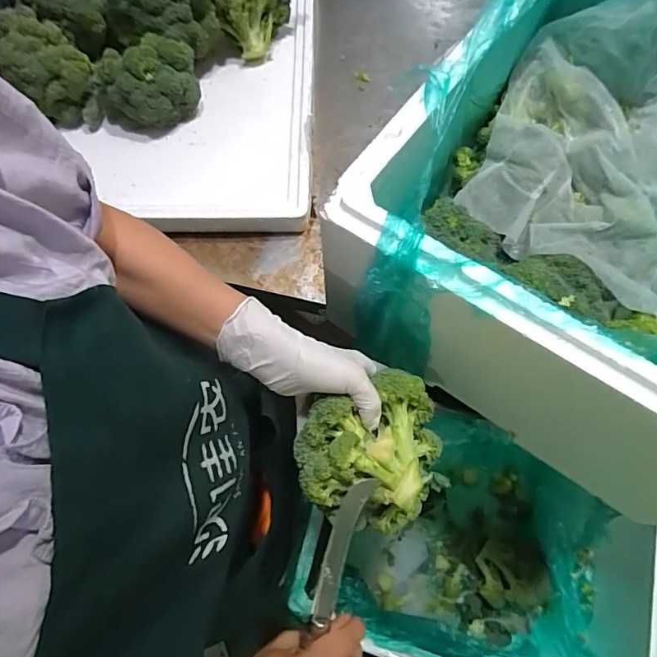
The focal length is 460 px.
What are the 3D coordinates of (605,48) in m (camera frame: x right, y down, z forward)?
(0.313, -0.317, 0.511)

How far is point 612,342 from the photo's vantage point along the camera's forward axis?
311mm

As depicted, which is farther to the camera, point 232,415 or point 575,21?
point 575,21

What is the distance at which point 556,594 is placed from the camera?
2.769 feet

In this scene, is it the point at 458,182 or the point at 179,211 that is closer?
the point at 458,182

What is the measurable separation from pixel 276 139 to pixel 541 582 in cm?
87.5

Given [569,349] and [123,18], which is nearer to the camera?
[569,349]

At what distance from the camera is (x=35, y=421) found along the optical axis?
9.12 inches

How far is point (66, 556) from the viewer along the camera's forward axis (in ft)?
0.777

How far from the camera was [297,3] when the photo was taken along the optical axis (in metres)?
0.711

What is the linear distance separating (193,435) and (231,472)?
54 mm

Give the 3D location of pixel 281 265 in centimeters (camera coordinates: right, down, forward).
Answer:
(-6.1, -8.3, 60.4)

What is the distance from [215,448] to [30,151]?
235mm

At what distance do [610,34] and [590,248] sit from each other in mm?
245

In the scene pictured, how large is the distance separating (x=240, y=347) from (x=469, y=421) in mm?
577

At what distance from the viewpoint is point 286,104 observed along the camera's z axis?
659 mm

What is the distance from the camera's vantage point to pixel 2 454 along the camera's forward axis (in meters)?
0.218

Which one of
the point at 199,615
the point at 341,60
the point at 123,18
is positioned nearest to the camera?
the point at 199,615

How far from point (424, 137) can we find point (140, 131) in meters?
0.452

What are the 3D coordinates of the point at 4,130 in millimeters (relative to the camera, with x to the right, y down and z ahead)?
(-184, -113, 268)

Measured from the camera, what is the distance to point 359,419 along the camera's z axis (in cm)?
38.4

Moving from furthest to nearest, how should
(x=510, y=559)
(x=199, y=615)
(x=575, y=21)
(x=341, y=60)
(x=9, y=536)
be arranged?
(x=510, y=559)
(x=341, y=60)
(x=575, y=21)
(x=199, y=615)
(x=9, y=536)

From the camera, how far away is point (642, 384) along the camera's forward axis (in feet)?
1.015
